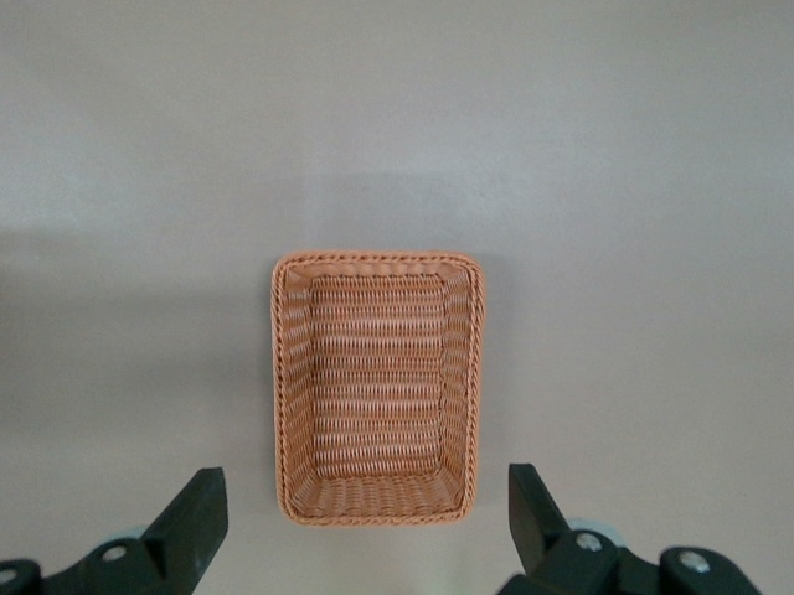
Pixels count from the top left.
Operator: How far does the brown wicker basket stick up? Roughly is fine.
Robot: Its top is 6 cm up.
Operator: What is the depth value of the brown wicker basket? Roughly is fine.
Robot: Around 61 cm.
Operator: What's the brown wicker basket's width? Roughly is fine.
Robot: I'd say 24 cm.
